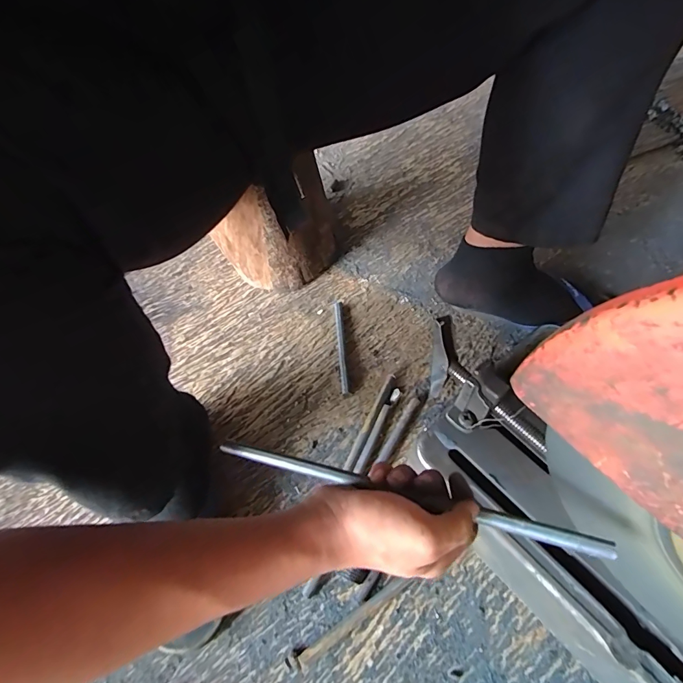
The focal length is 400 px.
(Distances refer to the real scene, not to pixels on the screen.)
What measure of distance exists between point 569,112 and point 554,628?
0.468 meters

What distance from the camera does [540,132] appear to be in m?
0.360

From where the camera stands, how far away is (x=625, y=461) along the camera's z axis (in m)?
0.199

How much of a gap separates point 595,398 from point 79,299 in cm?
30.1

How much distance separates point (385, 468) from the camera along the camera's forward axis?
302mm

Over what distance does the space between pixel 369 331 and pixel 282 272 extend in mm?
158

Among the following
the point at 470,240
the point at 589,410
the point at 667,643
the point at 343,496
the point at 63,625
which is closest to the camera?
the point at 63,625

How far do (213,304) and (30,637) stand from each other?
0.520 meters

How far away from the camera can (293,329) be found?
598 millimetres

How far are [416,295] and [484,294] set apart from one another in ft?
0.377

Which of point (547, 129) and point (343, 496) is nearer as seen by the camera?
point (343, 496)

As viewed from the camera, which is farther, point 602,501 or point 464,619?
point 464,619

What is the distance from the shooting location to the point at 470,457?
16.23 inches

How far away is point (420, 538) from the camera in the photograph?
0.230m

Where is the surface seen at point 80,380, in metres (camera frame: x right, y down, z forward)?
(-0.158, 0.024, 0.241)

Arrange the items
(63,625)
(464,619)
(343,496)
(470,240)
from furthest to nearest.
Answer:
(470,240) > (464,619) > (343,496) > (63,625)

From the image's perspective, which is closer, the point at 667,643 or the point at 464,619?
the point at 667,643

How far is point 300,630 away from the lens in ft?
1.299

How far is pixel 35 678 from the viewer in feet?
0.504

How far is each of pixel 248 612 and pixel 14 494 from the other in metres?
0.322

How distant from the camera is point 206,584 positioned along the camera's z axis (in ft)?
0.646

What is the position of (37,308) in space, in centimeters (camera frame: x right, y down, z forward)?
(-17.8, -1.9, 23.3)

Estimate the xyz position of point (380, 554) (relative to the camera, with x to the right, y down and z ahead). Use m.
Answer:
(0.023, 0.125, 0.234)
